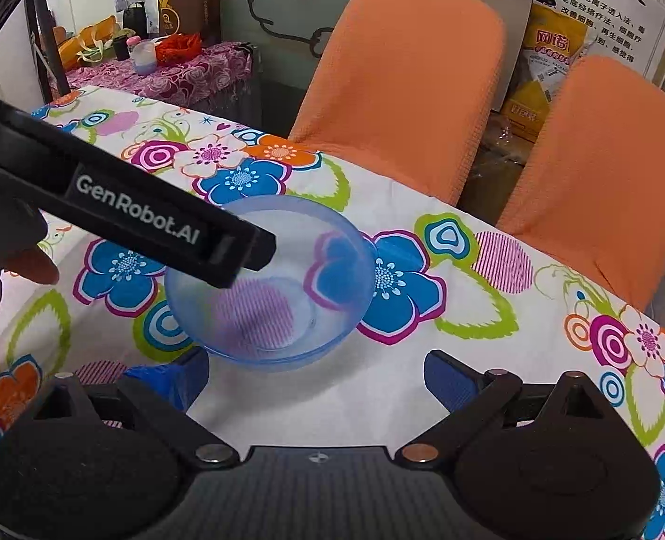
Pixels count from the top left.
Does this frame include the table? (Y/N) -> Y
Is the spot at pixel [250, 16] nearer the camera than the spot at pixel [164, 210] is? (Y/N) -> N
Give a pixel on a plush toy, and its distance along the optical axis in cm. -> not visible
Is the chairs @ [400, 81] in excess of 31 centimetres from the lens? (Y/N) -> Y
